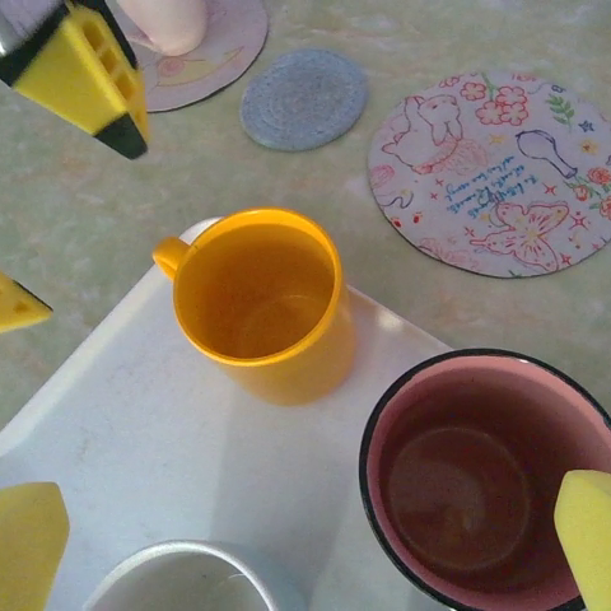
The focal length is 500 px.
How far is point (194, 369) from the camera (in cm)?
32.4
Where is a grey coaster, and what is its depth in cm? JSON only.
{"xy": [304, 96], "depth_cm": 40.6}
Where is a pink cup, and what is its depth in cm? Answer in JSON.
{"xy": [495, 477], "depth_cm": 26.0}
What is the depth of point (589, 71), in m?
0.372
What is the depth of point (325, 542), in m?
0.269
